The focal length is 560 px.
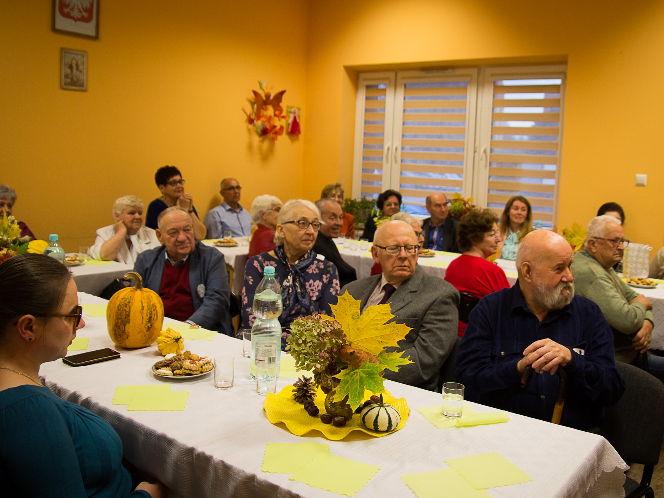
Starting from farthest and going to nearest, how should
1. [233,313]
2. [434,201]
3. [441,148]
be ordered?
1. [441,148]
2. [434,201]
3. [233,313]

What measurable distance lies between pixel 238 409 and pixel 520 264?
123 cm

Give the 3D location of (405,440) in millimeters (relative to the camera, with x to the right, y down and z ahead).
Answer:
(198, 517, 1498)

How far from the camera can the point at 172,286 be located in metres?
3.14

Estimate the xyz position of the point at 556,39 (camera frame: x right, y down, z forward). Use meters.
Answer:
(2.44, -2.28, 6.00)

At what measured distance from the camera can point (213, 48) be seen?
256 inches

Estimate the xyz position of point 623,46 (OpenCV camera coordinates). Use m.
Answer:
(2.99, -2.07, 5.64)

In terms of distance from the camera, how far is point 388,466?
1.36m

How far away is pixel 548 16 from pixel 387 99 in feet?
7.40

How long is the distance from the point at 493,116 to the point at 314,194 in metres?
2.62

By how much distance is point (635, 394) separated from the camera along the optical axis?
1901 millimetres

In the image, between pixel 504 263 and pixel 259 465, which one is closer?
pixel 259 465

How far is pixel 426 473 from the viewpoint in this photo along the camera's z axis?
52.5 inches

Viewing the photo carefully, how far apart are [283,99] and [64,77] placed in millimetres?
2909

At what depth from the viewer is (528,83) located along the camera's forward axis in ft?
21.5

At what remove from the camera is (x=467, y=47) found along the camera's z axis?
653 cm

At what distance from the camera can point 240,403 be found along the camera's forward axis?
1721 mm

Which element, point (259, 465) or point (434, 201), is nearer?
point (259, 465)

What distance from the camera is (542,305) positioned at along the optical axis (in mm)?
2114

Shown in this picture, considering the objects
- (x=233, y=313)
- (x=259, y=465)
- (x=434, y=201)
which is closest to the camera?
(x=259, y=465)

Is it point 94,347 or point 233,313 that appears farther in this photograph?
point 233,313

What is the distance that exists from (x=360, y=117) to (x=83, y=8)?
12.2 ft

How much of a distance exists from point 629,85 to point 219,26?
457cm
